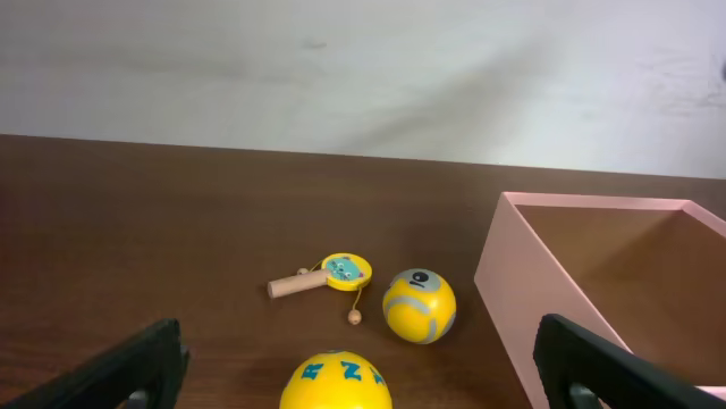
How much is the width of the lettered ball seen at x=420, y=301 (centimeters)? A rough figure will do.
Probably around 5 centimeters.
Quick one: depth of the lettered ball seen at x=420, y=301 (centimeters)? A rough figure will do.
27 centimeters, roughly.
